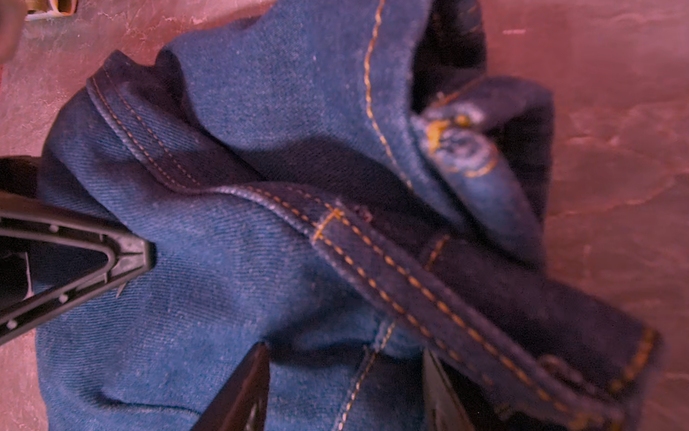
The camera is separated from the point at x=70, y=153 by 5.0 inches.
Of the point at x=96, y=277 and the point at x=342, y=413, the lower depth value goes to the point at x=342, y=413.
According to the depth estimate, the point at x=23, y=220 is 4.3 inches from the camera.
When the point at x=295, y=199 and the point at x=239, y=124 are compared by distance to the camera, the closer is the point at x=295, y=199.
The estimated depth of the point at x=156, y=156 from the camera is 4.6 inches.
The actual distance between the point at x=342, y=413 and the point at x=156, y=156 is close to 4.2 inches.
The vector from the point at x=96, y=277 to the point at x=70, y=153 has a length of 2.0 inches.
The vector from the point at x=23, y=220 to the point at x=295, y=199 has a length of 4.0 inches.
